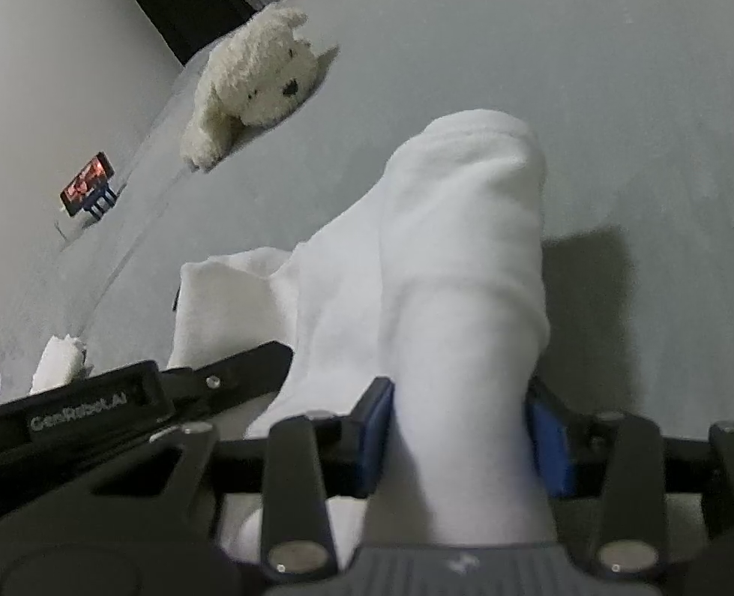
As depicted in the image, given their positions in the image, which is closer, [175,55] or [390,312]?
[390,312]

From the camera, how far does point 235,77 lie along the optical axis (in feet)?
2.02

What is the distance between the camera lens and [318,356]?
18.2 centimetres

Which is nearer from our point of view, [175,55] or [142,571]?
[142,571]

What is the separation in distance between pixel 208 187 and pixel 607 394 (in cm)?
58.2

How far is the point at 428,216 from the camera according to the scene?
0.501 feet

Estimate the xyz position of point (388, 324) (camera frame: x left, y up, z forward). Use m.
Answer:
(-0.006, -0.007, 0.144)

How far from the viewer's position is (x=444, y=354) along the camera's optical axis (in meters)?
0.13

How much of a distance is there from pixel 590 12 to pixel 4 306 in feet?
6.05

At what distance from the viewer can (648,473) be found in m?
0.07

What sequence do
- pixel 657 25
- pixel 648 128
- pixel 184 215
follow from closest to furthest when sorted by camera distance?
pixel 648 128 < pixel 657 25 < pixel 184 215

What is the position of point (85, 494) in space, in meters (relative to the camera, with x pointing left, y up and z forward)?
(0.041, -0.028, 0.069)

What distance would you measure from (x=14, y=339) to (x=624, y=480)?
1.34 m

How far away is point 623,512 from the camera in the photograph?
2.45 inches

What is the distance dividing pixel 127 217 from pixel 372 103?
0.62 m

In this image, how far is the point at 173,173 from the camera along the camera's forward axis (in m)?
0.86

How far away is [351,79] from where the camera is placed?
1.873 ft

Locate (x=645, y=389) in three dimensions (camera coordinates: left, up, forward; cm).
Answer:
(-9.2, -3.2, 16.8)

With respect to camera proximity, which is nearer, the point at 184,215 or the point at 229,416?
the point at 229,416

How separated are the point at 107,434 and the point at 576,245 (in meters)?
0.20

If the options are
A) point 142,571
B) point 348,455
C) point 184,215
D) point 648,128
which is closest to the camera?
point 142,571

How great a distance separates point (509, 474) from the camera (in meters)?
0.11

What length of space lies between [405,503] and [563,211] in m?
0.18
